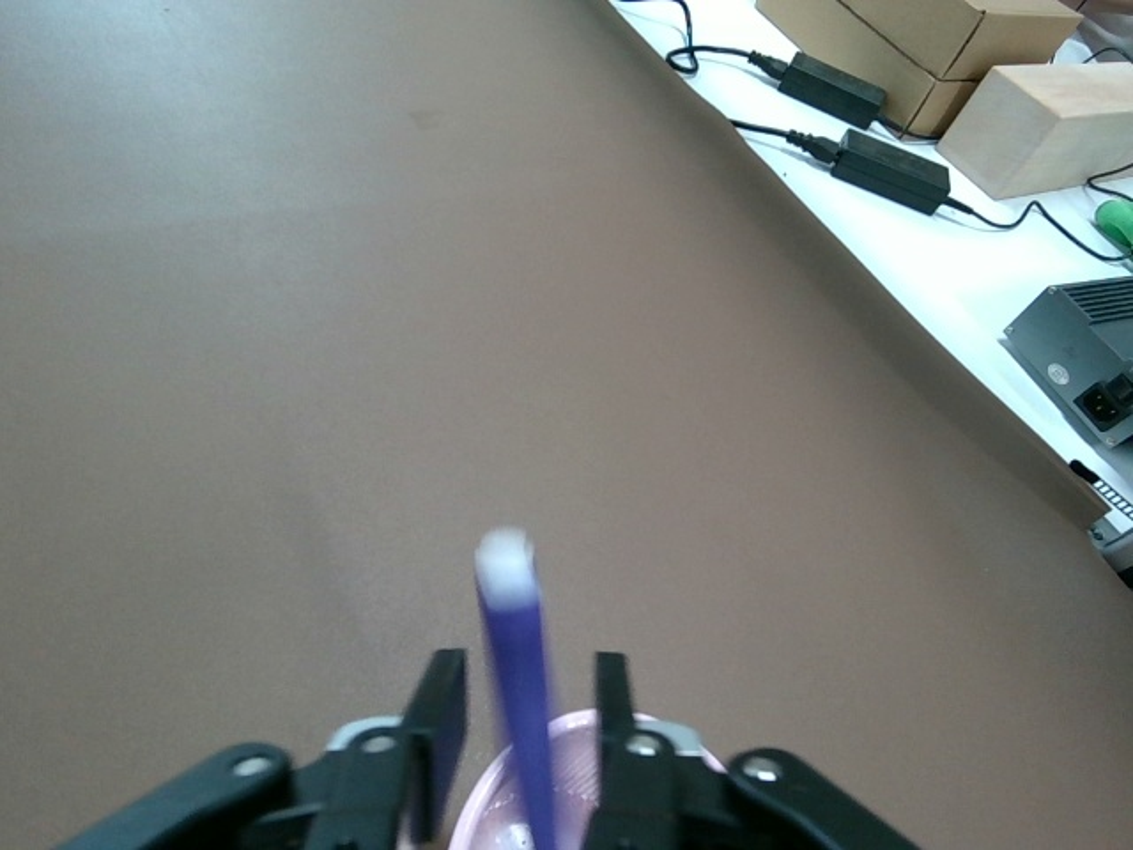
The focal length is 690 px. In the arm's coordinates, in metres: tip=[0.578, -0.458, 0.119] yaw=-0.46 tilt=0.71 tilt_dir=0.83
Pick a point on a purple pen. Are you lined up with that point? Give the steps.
Purple pen: pixel (508, 594)
Spot straight below the gripper: (528, 692)
Offset right in the picture ≈ -0.008 m
Offset up in the picture ≈ 0.021 m
Picture right, in the arm's axes = (cos(yaw), sin(yaw)) = (cos(-0.46), sin(-0.46)) = (0.896, -0.444)
Picture up, in the arm's axes = (-sin(yaw), cos(yaw)) = (0.444, 0.896)
Move = offset right × picture right + offset up × picture up = -0.008 × (0.896, -0.444) + 0.021 × (0.444, 0.896) = (0.002, 0.022) m
Goal = tip + move = (0.578, -0.458) + (0.002, 0.022) = (0.580, -0.436) m
Length of the move = √(0.002² + 0.022²) = 0.022 m
Lined up (within 0.02 m)? 0.022 ≥ 0.02, so no
